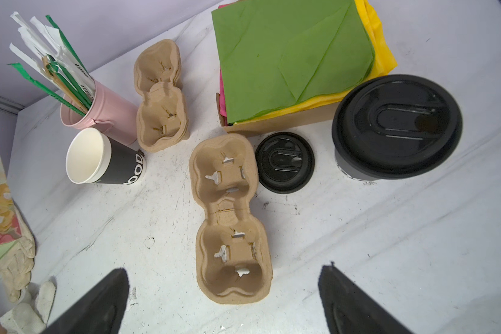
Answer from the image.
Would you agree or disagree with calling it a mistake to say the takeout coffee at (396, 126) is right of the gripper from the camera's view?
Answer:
disagree
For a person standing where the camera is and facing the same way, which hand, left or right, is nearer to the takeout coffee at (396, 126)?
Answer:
right
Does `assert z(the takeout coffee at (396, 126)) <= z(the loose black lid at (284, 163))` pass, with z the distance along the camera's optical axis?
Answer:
yes
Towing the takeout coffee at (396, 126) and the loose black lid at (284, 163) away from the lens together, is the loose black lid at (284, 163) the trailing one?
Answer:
no
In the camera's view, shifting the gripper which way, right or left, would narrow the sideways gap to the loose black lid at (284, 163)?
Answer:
right
